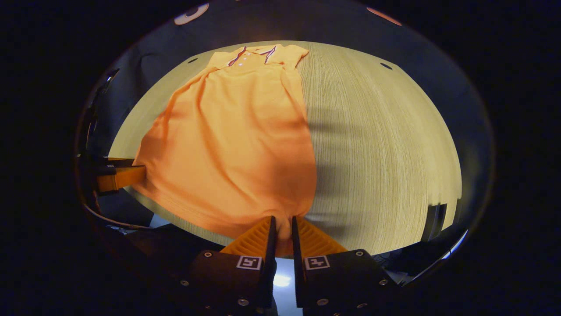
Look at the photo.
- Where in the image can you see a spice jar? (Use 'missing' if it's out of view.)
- missing
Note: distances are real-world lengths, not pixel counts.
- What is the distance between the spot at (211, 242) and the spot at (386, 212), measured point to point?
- 22.1 centimeters
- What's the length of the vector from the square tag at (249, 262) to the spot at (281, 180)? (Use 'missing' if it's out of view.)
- 10.1 centimeters
